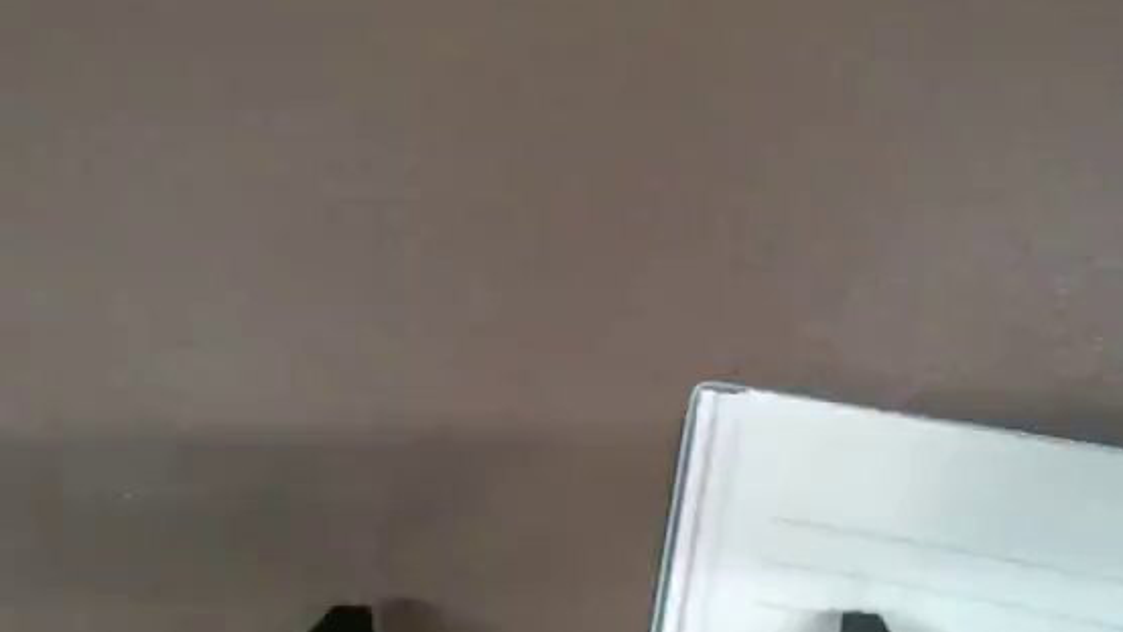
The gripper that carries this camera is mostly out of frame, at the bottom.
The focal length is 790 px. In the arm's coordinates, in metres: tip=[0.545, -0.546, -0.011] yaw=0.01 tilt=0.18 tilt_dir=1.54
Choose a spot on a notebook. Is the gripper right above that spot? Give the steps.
Notebook: at (1097, 596)
Going straight down, the gripper lands at: (609, 620)
Offset right in the picture ≈ 0.088 m
Offset up in the picture ≈ 0.008 m
Picture right, in the arm's axes = (cos(yaw), sin(yaw)) = (cos(0.01), sin(0.01)) = (1.000, 0.010)
Picture up, in the arm's axes = (-sin(yaw), cos(yaw)) = (-0.010, 1.000)
Move = offset right × picture right + offset up × picture up = 0.088 × (1.000, 0.010) + 0.008 × (-0.010, 1.000) = (0.088, 0.009) m
Goal = tip + move = (0.545, -0.546) + (0.088, 0.009) = (0.633, -0.537) m
Length of the move = √(0.088² + 0.009²) = 0.088 m
Lined up (within 0.02 m)? 0.088 ≥ 0.02, so no
